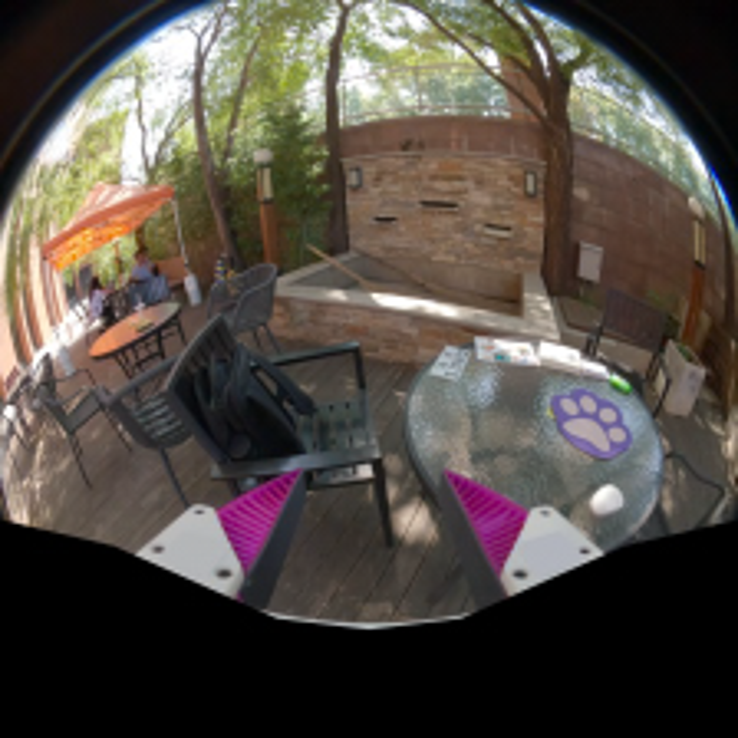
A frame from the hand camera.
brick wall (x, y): (446,205)
